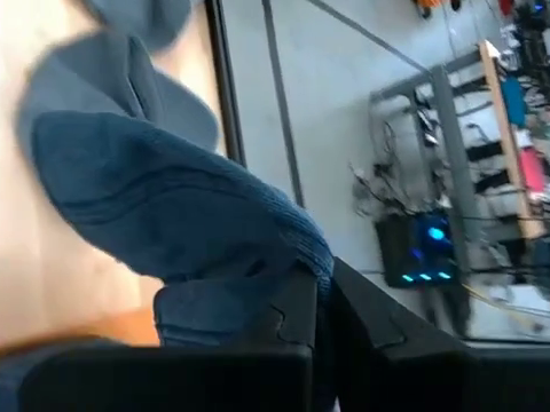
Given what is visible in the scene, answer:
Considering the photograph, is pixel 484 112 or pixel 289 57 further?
pixel 484 112

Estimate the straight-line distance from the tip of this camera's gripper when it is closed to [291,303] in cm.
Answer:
3.6

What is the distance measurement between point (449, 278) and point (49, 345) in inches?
90.25

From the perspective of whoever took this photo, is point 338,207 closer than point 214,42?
No

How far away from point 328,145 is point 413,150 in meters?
1.070

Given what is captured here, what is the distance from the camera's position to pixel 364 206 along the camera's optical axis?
2432 millimetres

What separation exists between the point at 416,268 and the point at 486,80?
1.368 m

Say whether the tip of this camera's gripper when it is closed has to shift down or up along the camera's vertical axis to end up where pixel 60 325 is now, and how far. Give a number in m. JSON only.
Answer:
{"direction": "down", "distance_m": 0.098}

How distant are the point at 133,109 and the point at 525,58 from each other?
281.1 centimetres

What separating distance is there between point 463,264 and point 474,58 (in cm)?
131.4

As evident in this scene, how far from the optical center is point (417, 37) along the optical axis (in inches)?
146.04

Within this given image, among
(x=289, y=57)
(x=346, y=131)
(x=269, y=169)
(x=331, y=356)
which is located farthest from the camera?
(x=346, y=131)

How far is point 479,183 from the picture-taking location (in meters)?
2.455

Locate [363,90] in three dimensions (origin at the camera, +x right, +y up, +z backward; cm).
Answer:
(65.5, 84.9, -272.2)

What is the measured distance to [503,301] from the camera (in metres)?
2.732

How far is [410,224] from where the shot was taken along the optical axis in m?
2.370

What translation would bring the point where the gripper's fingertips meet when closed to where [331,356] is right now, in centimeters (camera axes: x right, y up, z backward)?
(0.2, -1.7, 2.0)

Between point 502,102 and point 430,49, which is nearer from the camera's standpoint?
point 502,102

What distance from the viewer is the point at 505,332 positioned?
2.813 metres

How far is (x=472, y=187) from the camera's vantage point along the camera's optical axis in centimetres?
233.0

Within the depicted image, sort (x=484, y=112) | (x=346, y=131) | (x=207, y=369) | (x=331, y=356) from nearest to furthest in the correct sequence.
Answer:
(x=207, y=369)
(x=331, y=356)
(x=346, y=131)
(x=484, y=112)

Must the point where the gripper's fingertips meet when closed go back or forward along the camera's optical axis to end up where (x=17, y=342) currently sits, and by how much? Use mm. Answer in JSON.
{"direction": "forward", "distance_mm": 227}

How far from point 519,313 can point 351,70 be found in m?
2.138

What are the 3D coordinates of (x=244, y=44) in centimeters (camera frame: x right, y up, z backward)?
(-15.6, 83.2, -190.0)

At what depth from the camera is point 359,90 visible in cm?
268.0

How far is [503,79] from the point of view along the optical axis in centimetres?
228.9

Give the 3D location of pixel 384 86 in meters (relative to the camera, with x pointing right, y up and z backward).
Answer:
(0.886, 0.969, -2.983)
